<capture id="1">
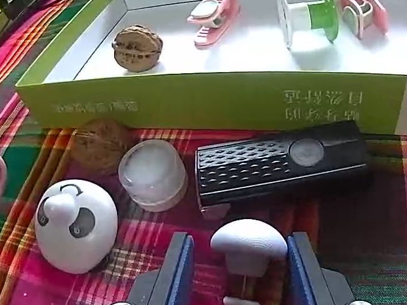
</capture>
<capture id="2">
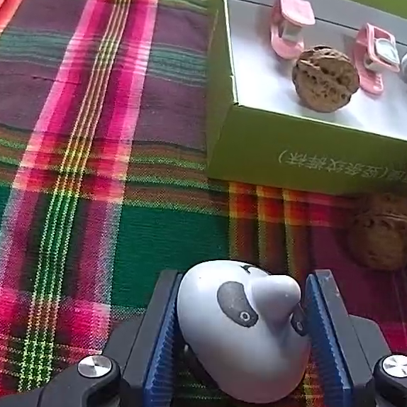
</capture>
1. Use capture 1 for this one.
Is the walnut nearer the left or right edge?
left
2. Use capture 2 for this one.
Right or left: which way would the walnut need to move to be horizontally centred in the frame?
left
